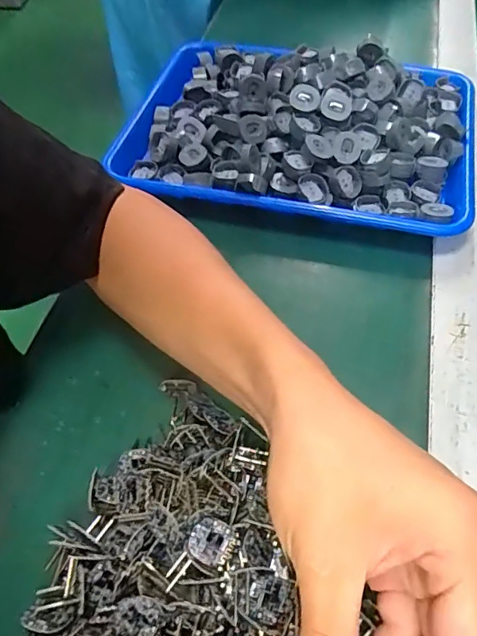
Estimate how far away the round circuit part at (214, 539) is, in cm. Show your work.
Edges: (221, 520), (201, 564)
True span ≈ 2.6 cm
Span in pixels = √((221 - 201)² + (564 - 520)²) = 48 px
Focal length ≈ 490 px
Depth = focal length × true span / span in pixels = 490 × 2.6 / 48 = 26.5 cm
